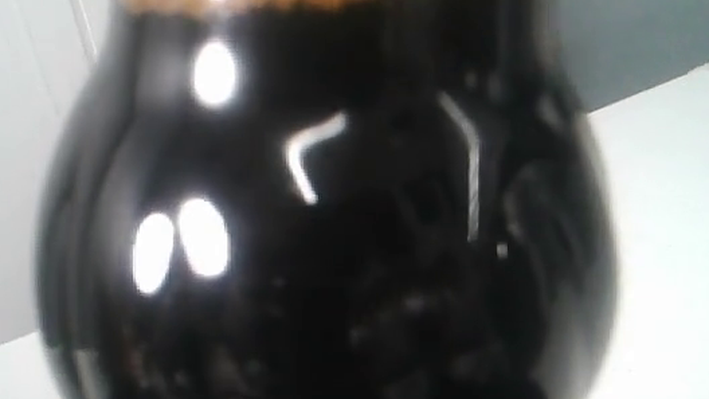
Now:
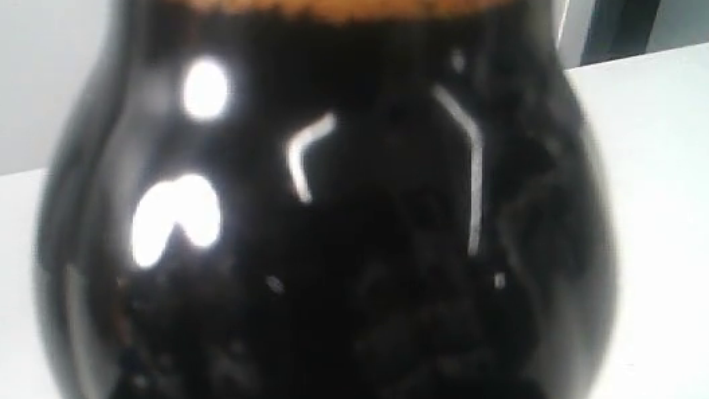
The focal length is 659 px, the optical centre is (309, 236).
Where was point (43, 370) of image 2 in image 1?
out of view
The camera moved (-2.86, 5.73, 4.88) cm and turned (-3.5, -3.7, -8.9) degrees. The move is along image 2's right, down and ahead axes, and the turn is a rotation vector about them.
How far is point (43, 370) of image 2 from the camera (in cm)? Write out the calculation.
Same point in image 1: out of view, so can't triangulate
Depth ≈ 28.1 cm
